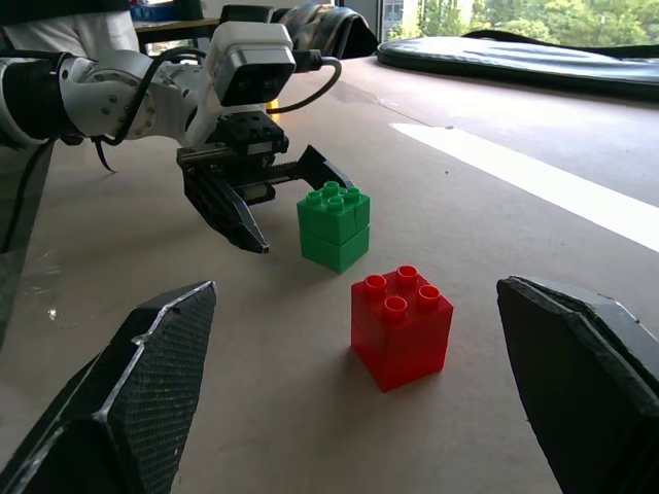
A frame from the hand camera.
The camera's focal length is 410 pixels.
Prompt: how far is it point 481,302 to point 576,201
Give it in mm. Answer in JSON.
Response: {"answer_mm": 146}

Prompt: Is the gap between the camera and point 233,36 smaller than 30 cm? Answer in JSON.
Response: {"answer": true}

